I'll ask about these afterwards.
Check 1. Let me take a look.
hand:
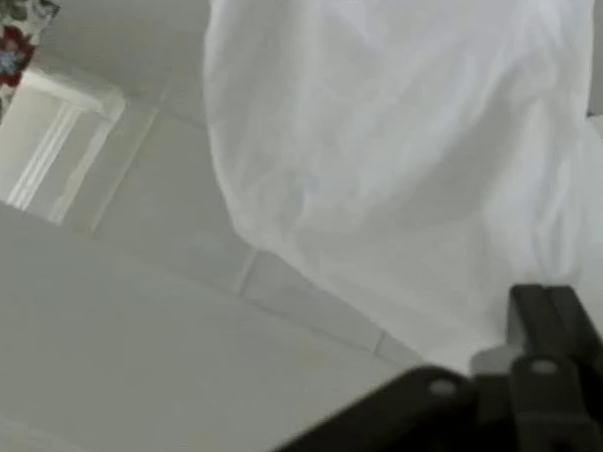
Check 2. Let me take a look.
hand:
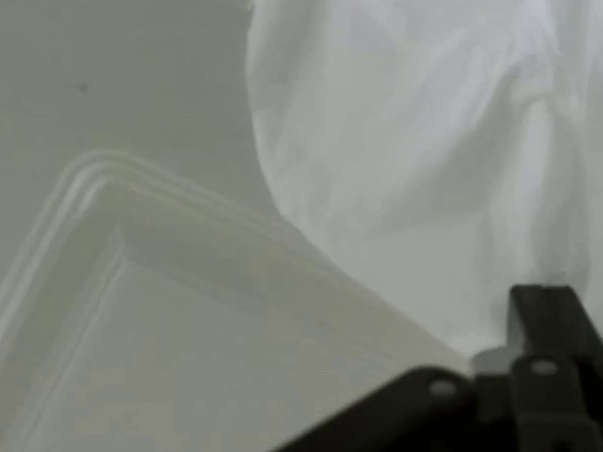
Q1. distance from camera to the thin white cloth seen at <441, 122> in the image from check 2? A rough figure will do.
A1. The camera is 164 mm from the thin white cloth seen at <441, 122> in the image from check 2.

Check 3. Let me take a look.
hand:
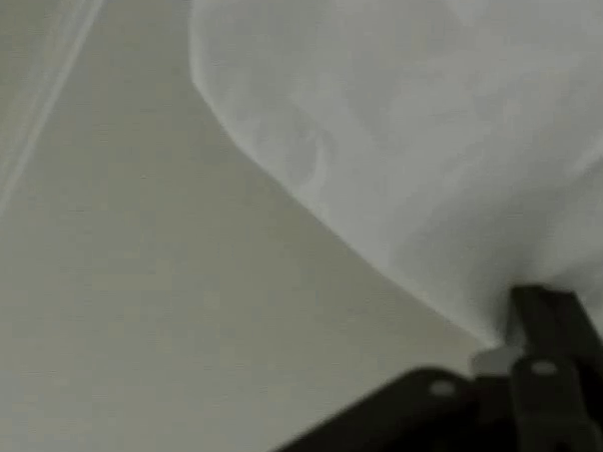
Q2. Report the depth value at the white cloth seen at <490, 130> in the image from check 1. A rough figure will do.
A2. About 163 mm.

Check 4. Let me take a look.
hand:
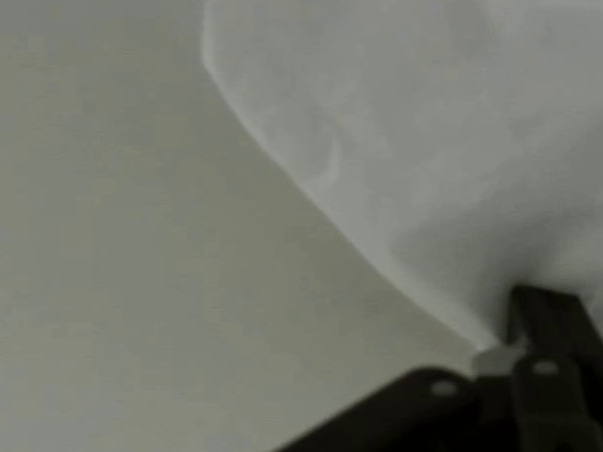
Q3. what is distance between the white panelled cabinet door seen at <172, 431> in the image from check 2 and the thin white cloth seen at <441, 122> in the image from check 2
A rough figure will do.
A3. Best guess: 136 mm.

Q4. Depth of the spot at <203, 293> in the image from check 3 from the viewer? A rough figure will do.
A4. It's about 191 mm away.

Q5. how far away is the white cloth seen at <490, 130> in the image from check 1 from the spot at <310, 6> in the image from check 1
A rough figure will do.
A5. 49 mm or so.

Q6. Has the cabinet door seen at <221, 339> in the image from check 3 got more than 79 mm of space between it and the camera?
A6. yep

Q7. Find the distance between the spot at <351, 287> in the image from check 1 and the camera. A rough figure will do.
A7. The spot at <351, 287> in the image from check 1 sits about 171 mm away.

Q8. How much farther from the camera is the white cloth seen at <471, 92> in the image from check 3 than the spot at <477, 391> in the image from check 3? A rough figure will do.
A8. Approximately 47 mm.

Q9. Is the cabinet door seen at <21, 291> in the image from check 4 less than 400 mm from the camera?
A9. yep

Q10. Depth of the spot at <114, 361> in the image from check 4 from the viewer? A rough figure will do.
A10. 194 mm or so.

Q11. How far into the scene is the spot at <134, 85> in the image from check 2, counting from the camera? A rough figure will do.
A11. Approximately 243 mm.

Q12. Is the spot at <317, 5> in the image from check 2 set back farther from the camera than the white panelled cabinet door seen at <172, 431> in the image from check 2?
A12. nope

